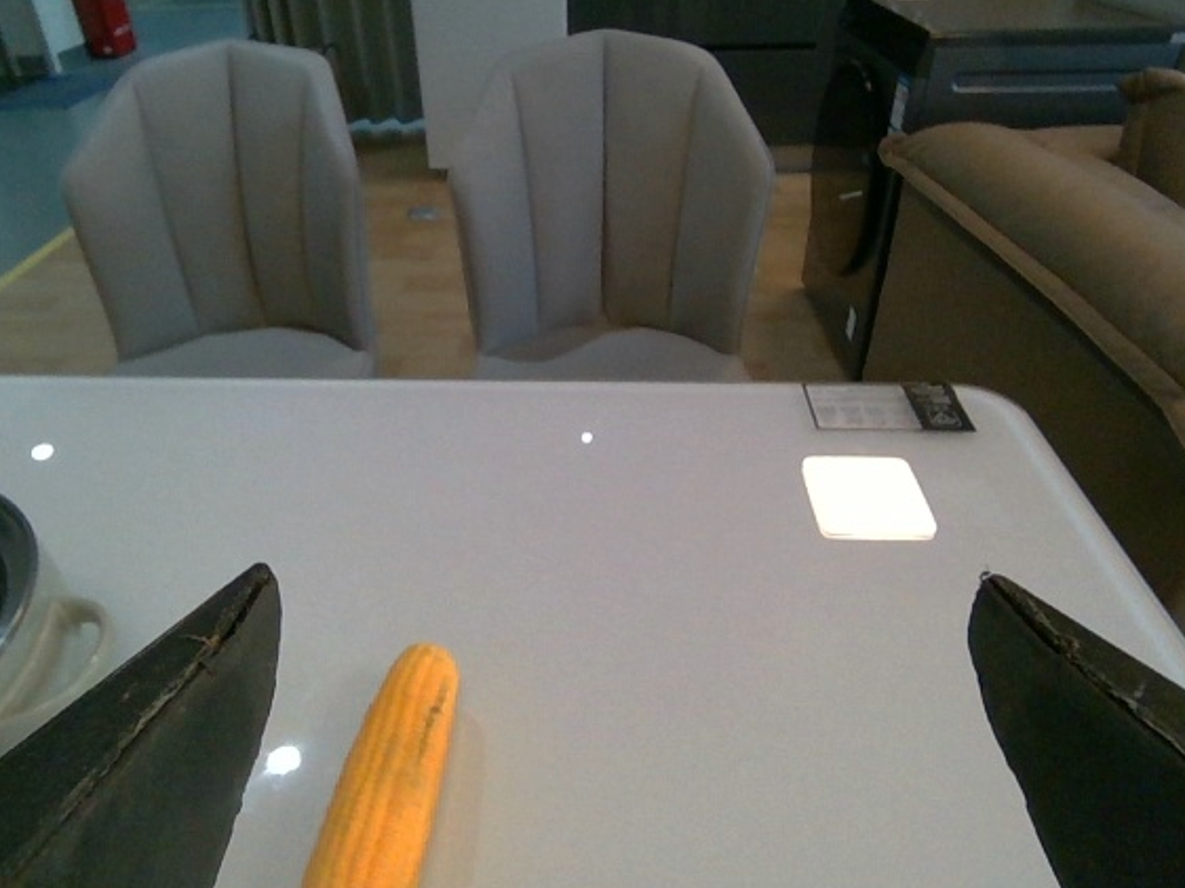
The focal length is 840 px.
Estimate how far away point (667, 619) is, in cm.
55.7
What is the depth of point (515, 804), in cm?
43.7
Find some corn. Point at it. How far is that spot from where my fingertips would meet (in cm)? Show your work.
Where the fingertips would meet: at (621, 601), depth ≈ 10.0 cm
Corn: at (370, 851), depth ≈ 35.6 cm
Forward = object depth - fingertip depth = 35.6 - 10.0 = 25.6 cm
Right of the fingertips ≈ -8.7 cm
Down from the fingertips ≈ 16.5 cm
Straight-line distance = sqrt(forward^2 + right^2 + down^2) = sqrt(25.6^2 + (-8.7)^2 + 16.5^2) = 31.7 cm
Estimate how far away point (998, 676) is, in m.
0.095
